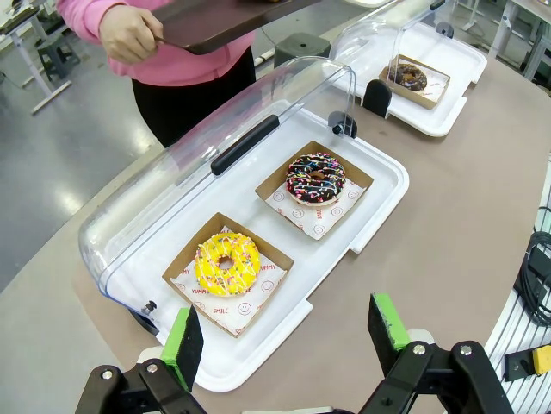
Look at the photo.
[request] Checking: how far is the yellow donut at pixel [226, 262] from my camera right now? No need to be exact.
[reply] approximately 44 cm
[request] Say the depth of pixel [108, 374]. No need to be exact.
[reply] approximately 8 cm
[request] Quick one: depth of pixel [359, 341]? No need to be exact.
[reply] approximately 39 cm
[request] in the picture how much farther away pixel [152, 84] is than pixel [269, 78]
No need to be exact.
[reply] approximately 29 cm
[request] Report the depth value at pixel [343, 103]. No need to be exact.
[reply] approximately 47 cm
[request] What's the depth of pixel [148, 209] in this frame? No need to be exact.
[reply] approximately 31 cm
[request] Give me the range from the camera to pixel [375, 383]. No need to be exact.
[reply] approximately 36 cm
